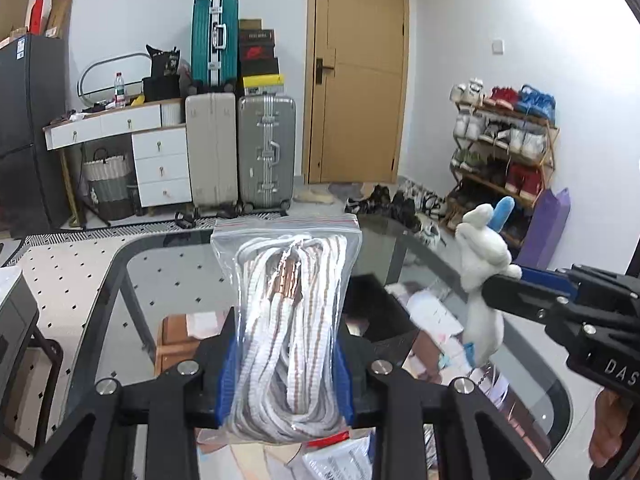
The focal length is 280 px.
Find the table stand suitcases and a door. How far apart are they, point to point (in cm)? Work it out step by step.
Table stand suitcases: at (265, 154), depth ≈ 162.9 cm
Door: at (356, 99), depth ≈ 206.2 cm
Offset in the image plane ≈ 96.6 cm
Depth offset = 206.2 - 162.9 = 43.3 cm
Straight-line distance = sqrt(offset in the image plane^2 + depth offset^2) = sqrt(96.6^2 + 43.3^2) = 105.9 cm
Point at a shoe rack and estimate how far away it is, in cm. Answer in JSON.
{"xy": [501, 158], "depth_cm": 122.0}
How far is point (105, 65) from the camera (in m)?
1.401
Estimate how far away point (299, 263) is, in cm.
12.1
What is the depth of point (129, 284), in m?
0.481
